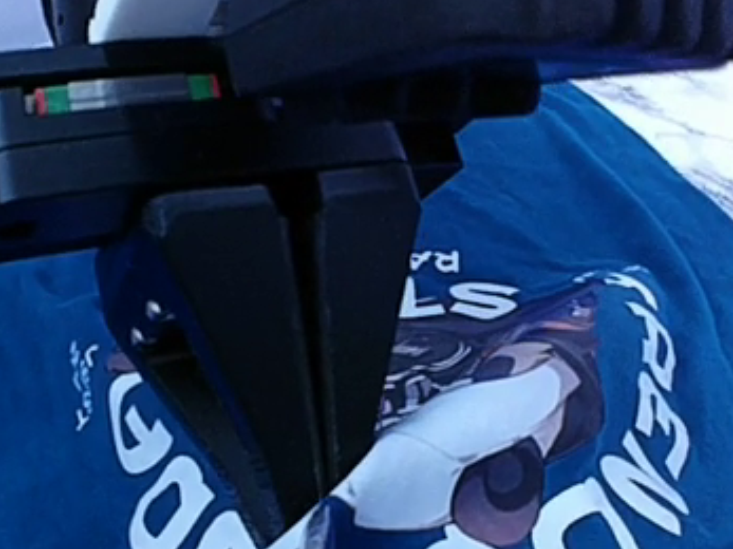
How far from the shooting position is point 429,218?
0.327 m

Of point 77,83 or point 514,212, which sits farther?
point 514,212

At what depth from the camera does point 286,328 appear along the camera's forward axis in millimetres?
114

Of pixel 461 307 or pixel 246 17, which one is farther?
pixel 461 307

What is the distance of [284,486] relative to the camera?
0.382 feet

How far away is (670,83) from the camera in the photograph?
484 mm

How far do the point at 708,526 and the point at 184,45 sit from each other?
19.0 centimetres

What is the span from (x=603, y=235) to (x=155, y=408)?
0.209 m

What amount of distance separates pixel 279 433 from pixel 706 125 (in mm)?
415

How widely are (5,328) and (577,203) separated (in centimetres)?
26.5

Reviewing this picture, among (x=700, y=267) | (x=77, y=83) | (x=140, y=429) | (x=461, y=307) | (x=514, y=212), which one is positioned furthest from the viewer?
(x=514, y=212)

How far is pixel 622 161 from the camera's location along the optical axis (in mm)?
371

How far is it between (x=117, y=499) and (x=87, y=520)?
0.038 feet

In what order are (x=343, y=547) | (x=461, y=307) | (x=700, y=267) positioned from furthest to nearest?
(x=700, y=267), (x=461, y=307), (x=343, y=547)

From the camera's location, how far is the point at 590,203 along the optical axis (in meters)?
0.337

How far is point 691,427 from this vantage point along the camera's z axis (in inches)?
8.83

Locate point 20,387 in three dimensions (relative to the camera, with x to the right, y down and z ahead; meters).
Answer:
(-0.128, 0.041, 0.244)

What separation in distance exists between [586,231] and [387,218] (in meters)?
0.222

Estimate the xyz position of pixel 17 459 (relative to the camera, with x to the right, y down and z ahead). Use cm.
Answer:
(-11.7, 6.2, 21.8)

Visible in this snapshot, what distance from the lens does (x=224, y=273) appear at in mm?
108

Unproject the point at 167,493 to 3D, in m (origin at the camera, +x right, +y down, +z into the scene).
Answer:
(-0.057, 0.063, 0.195)

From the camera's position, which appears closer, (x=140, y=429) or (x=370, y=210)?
(x=370, y=210)

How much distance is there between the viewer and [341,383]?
0.394 ft
